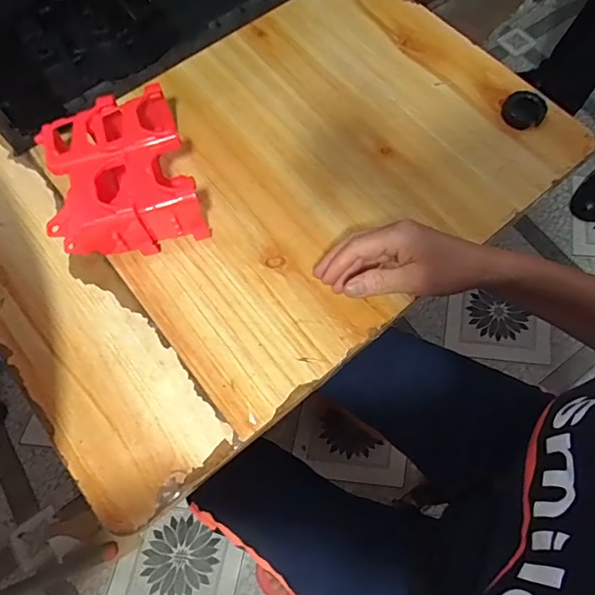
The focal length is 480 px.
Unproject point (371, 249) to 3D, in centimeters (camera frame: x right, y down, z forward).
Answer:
(6.0, -4.0, 39.4)

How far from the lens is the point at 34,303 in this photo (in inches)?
19.19

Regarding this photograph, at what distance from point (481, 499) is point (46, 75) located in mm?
696

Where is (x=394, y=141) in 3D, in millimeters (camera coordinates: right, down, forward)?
(112, -179, 551)

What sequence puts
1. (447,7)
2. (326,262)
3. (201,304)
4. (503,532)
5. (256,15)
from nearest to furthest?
(326,262)
(201,304)
(503,532)
(256,15)
(447,7)

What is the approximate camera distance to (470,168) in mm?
534

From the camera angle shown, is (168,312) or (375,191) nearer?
(168,312)

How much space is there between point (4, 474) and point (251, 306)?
2.524ft

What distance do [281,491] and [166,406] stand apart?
207mm

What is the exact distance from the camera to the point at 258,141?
55.3cm

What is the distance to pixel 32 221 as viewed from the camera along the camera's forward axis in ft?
1.71

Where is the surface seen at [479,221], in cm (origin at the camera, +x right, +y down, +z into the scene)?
(19.4, -8.2, 51.4)

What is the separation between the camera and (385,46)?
1.996 feet

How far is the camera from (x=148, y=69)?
1.880 feet

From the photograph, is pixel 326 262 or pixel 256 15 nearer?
pixel 326 262

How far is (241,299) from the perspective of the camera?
0.48 metres

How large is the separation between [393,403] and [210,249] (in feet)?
0.90

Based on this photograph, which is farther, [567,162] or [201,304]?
[567,162]

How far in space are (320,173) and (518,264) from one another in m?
0.24

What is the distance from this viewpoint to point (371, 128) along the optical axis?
0.56m

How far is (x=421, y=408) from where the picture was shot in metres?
0.56

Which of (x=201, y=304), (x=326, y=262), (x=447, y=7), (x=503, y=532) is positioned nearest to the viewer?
(x=326, y=262)

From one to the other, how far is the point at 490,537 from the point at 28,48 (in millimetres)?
754
